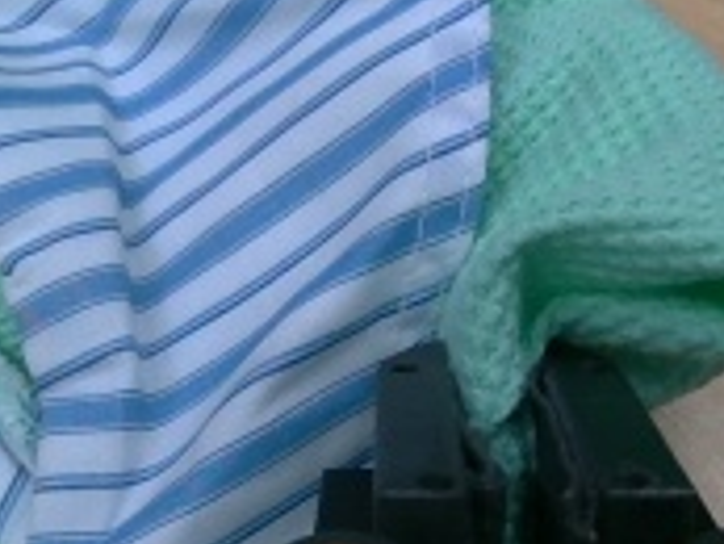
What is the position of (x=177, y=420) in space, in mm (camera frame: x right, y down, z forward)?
(-19, 16, 97)

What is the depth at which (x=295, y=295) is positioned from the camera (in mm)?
98

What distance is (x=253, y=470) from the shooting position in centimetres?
9.4

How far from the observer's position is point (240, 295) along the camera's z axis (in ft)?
0.329

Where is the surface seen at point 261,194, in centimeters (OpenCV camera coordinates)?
(-1.1, -0.9, 10.6)

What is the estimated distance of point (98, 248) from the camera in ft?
0.329

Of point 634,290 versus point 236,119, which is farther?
point 236,119

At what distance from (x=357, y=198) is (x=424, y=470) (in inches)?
1.38

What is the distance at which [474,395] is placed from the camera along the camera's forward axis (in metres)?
0.089

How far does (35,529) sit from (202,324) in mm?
27

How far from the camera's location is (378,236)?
0.320ft

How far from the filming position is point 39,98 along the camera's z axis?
0.113 metres

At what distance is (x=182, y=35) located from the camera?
12.2 centimetres

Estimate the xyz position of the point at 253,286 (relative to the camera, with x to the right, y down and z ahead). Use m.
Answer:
(-0.012, 0.002, 0.100)

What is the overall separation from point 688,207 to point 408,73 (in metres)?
0.036

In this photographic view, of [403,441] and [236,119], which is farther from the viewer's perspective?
[236,119]

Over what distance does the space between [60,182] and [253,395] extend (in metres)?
0.032

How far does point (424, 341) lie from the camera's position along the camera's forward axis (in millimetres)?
99

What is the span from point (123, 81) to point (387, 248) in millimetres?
48

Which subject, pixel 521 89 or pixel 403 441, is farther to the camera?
pixel 521 89

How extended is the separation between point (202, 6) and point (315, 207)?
0.119 feet
